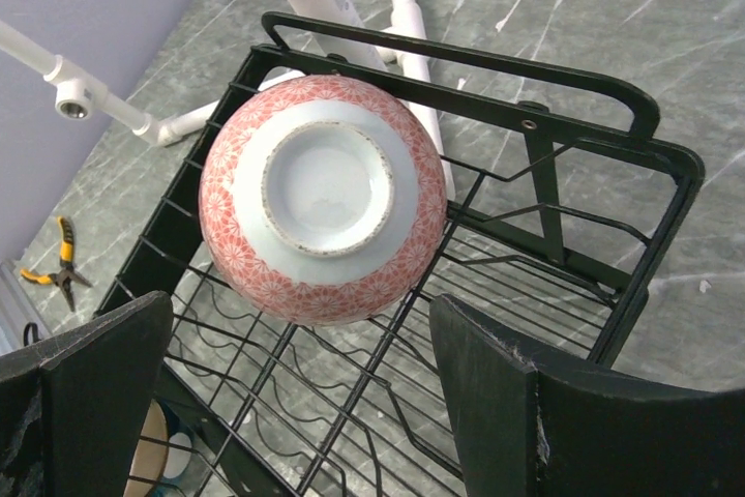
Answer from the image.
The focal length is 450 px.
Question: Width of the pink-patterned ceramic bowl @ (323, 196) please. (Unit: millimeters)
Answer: 100 mm

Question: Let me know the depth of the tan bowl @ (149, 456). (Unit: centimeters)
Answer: 40.5 cm

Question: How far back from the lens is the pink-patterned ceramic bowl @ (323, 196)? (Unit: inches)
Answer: 6.3 in

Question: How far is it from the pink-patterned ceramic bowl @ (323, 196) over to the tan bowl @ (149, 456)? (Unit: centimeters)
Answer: 35.7 cm

